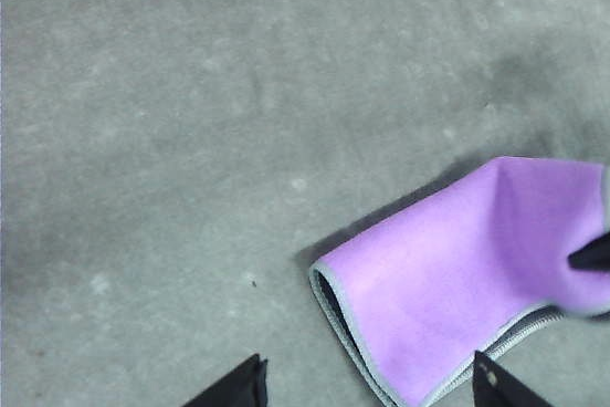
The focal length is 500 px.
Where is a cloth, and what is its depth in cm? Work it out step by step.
Pixel: (462, 272)
Edges: (435, 194), (524, 335)
Apparent size = √((524 − 435)² + (335 − 194)²) = 167 px
Real size ≈ 12.5 cm
Distance from the camera = focal length × real size ÷ apparent size = 500 × 12.5 ÷ 167 = 37.4 cm
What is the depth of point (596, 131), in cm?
45.0
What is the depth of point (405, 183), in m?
0.359
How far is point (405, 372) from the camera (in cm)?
32.3
